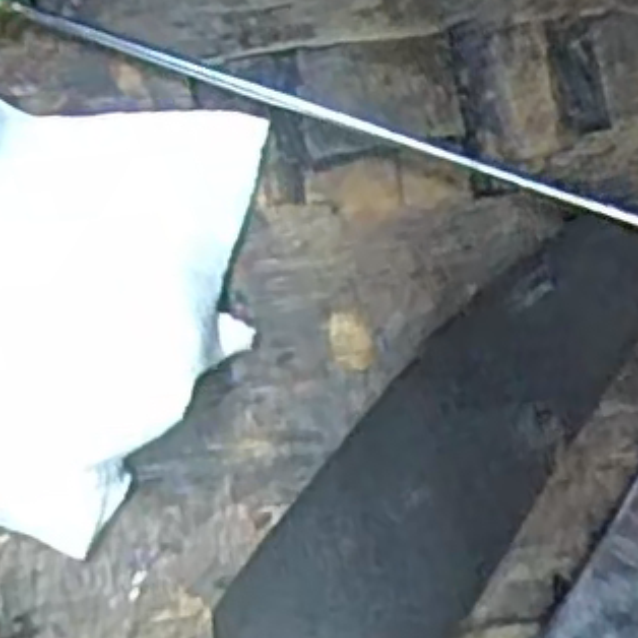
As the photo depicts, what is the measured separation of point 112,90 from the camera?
23.6 centimetres

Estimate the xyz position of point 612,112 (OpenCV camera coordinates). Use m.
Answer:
(0.055, -0.039, 0.230)

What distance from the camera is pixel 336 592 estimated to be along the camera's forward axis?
18.3cm

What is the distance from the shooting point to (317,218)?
0.227m

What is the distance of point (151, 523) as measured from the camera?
8.32 inches

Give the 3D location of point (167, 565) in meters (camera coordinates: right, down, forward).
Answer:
(-0.026, 0.042, 0.209)

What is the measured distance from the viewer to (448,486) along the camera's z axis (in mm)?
190

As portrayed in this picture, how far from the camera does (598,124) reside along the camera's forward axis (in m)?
0.229

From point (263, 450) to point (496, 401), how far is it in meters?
0.043

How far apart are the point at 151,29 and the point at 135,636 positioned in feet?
0.376

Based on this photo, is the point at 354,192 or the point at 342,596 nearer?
the point at 342,596

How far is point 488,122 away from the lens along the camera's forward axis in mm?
233

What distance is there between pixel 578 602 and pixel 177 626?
0.214ft

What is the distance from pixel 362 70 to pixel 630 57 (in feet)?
0.170

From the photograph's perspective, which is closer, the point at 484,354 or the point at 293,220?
the point at 484,354

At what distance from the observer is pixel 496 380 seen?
0.198 meters

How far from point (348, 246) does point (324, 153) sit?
0.021 m

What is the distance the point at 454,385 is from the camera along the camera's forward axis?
0.197 meters

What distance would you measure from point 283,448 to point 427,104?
0.072 metres

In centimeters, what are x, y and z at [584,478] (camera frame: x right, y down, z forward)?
(4.5, 2.7, 20.9)

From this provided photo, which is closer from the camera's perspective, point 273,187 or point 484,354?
point 484,354

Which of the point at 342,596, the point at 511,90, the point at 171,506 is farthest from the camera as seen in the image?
the point at 511,90

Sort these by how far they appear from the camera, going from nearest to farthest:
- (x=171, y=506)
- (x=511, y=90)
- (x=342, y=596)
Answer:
(x=342, y=596)
(x=171, y=506)
(x=511, y=90)
